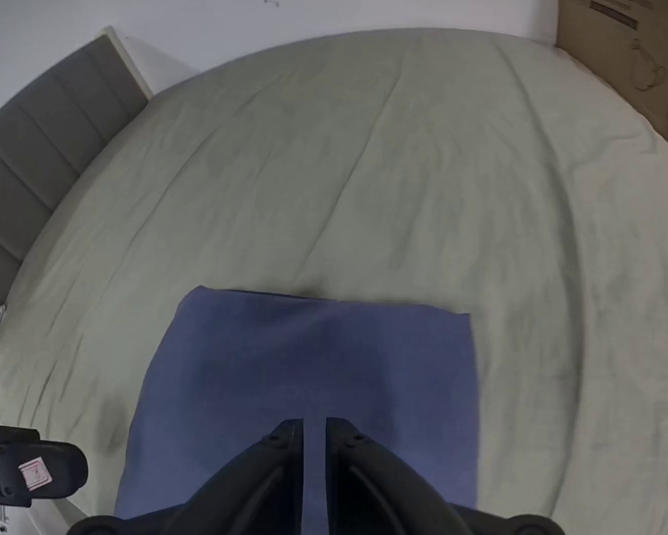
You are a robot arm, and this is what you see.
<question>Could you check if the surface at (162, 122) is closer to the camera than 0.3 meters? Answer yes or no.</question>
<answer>No.</answer>
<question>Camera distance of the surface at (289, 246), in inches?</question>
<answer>Around 10 inches.</answer>
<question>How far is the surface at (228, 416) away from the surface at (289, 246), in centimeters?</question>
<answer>Around 15 centimeters.</answer>
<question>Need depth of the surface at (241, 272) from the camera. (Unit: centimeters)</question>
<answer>Around 25 centimeters.</answer>
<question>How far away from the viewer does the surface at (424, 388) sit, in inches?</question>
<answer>Around 6 inches.</answer>
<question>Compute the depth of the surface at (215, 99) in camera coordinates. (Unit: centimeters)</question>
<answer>Around 56 centimeters.</answer>
